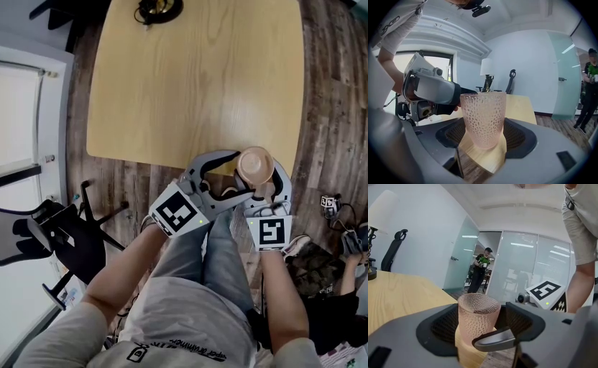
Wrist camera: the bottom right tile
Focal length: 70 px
How far away does the point at (530, 246) sit from the point where this was shot?
approximately 1.63m
What depth would a depth sensor at the camera report for the point at (445, 292)?
approximately 0.35m
For the point at (434, 246) and the point at (443, 265), whose distance to the camera is larger?
the point at (443, 265)
